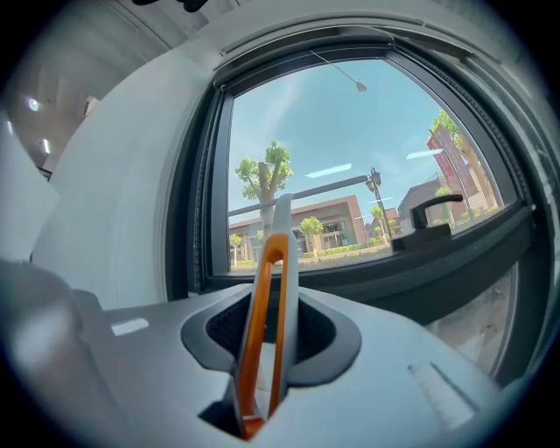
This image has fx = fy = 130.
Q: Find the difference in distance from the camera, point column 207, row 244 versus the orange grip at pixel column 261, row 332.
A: Around 18.5 cm deeper.
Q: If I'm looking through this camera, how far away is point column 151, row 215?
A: Roughly 21.8 cm from the viewpoint.
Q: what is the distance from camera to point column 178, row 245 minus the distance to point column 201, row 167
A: Around -5.4 cm, I think.
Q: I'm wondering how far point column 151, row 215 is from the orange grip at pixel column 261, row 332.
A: Estimated: 30.1 cm.
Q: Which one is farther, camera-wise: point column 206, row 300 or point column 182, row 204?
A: point column 182, row 204
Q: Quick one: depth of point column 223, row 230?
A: Its depth is about 30.4 cm.
